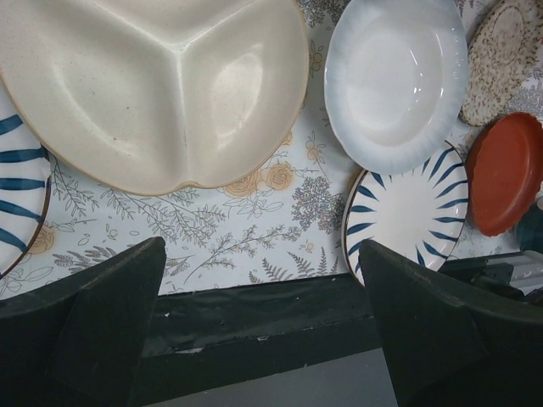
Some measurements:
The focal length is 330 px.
**closest to cam between point column 188, row 147 and point column 115, row 378?**
point column 115, row 378

**depth from camera for point column 39, row 216
(in inches) Leave out the unit.**
9.5

**Distance of point column 495, row 56 from camera < 26 in? Return a boolean.**
true

**how far is point column 115, row 378 from point column 39, row 216 in real life
(in inches) Leave out the unit.**
7.4

**Would point column 136, row 209 be more than 30 in from the camera in this shot? Return a boolean.**
false

**which is deeper point column 102, row 225 or point column 428, row 175**
point column 428, row 175

**Estimate how far point column 495, row 56 lies from point column 102, row 225 in the physical scene. (in inches) Leave out the unit.**
19.1

**how far between point column 188, row 147 and point column 428, row 175
(in inches) Leave out the unit.**
11.9

